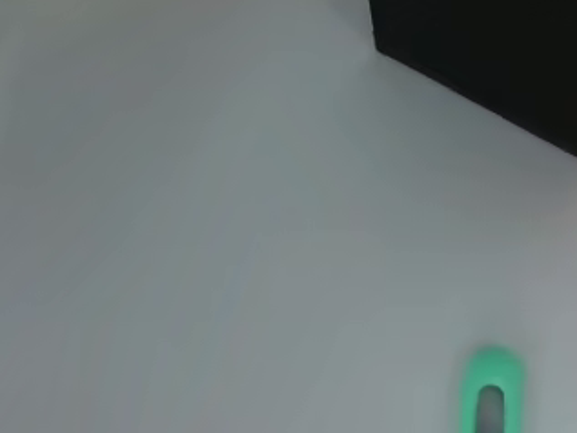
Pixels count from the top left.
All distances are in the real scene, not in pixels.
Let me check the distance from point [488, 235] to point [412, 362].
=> about 3.9 cm
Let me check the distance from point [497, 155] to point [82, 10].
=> about 12.9 cm
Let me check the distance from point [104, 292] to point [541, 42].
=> about 13.1 cm
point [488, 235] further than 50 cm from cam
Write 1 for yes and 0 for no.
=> 0
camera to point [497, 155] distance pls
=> about 29.5 cm
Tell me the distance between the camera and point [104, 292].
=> about 29.9 cm
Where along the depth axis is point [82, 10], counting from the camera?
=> about 32.9 cm
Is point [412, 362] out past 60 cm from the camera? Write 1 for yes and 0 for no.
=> 0
